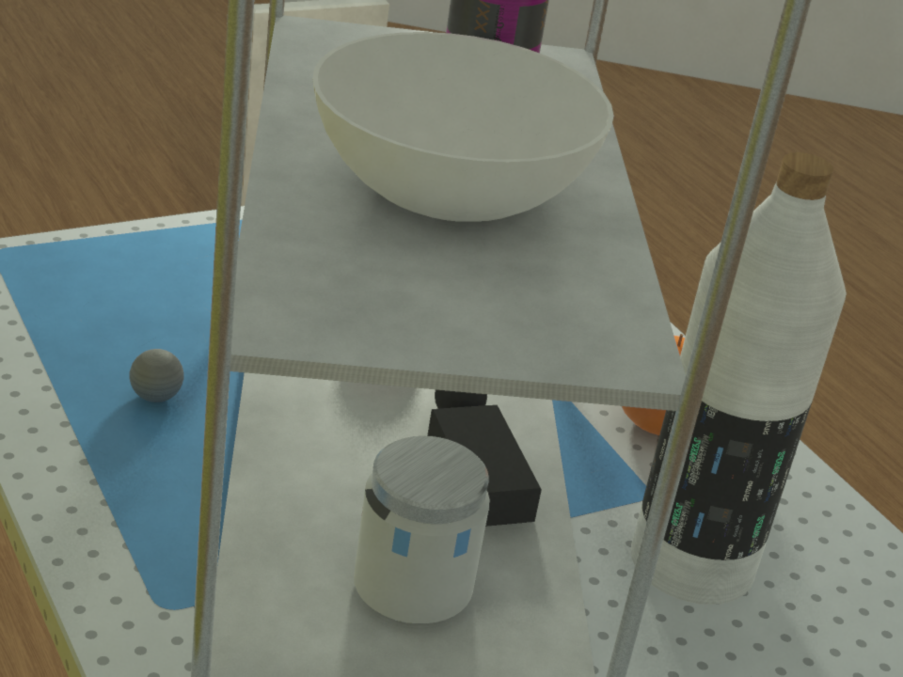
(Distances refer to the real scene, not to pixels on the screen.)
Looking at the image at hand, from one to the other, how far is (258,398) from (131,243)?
260 mm

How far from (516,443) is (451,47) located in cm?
28.7

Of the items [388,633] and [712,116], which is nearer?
[388,633]

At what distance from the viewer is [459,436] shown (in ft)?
3.53

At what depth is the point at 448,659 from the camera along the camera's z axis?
932 mm

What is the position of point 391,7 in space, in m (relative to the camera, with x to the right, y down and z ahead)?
(-0.160, -0.886, 4.052)

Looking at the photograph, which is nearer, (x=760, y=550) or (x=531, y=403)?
(x=760, y=550)

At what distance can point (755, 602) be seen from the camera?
103.1 cm

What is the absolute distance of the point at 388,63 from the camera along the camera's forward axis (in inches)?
37.59

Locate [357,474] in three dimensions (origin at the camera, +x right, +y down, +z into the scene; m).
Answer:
(-0.066, 0.096, 1.072)

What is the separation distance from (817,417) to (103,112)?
1.71 m

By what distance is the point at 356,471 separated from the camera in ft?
3.53

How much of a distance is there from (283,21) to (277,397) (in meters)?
0.28

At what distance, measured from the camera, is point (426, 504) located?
900 mm

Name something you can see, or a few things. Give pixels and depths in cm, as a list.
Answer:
- box (499,457): 106.0 cm
- jar (421,529): 90.7 cm

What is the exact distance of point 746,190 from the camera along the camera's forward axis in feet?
2.31

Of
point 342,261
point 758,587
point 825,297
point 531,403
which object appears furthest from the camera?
point 531,403

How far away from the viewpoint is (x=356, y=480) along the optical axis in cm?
106.6
